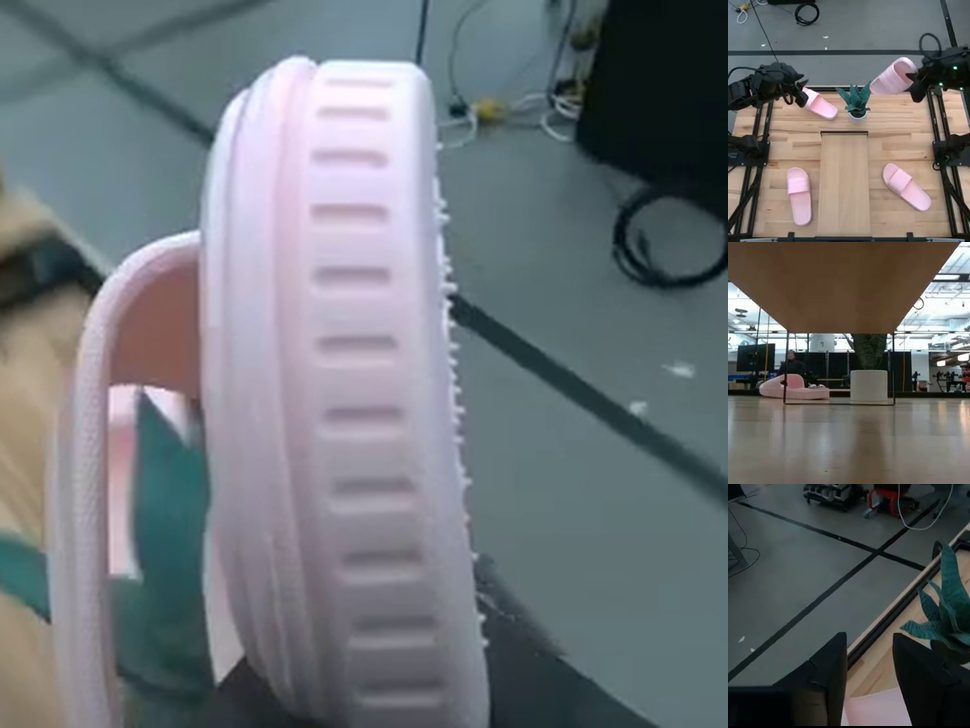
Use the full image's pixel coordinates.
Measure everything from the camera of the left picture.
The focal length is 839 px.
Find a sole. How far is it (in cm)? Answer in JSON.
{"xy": [371, 669], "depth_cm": 7.0}
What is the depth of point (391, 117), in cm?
7.4
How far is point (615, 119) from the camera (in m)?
2.451
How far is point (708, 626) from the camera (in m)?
1.576
